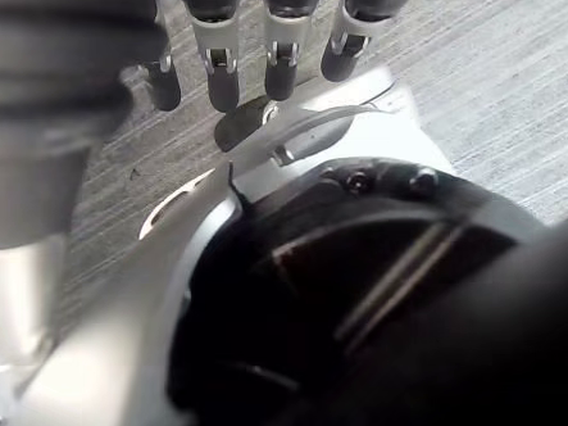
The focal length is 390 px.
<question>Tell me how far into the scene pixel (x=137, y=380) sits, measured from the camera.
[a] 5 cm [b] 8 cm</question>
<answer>b</answer>
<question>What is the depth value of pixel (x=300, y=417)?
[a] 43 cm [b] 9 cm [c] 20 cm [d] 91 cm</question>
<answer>b</answer>
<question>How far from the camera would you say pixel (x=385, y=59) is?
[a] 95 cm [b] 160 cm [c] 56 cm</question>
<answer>c</answer>
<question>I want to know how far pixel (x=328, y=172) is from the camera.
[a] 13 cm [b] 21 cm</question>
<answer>a</answer>
